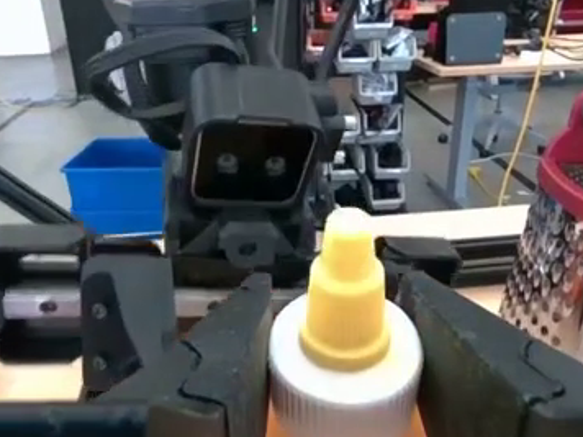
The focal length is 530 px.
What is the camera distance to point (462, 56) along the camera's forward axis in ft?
6.693

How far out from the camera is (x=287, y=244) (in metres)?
0.213

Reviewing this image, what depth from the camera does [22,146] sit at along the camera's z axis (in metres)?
3.605

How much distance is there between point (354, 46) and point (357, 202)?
2.226 feet

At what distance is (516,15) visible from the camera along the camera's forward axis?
2450mm

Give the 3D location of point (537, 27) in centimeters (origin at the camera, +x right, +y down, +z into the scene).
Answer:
(114.6, -89.4, 244.7)

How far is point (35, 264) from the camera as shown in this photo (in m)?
0.181

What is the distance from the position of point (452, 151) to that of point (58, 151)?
2.513 metres

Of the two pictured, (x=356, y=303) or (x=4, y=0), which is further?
(x=4, y=0)

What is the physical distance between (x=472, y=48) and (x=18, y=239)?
6.966ft

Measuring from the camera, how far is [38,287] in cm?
18.5

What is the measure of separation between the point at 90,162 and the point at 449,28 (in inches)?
65.17

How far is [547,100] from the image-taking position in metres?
4.082

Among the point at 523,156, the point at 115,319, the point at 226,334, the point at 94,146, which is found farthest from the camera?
the point at 523,156

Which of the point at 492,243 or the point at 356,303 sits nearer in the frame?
the point at 356,303

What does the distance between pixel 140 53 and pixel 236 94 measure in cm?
6.9

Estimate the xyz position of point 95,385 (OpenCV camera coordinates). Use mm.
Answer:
(-69, 59, 186)

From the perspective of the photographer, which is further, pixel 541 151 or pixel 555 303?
pixel 541 151

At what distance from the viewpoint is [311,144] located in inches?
7.55

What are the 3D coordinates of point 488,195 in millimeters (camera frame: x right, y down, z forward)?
(1004, -118, 2710)

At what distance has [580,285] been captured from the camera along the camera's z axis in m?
0.370

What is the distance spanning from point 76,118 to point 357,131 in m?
2.848

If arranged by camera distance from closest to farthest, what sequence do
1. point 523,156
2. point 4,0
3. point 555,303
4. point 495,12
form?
point 555,303 → point 495,12 → point 523,156 → point 4,0
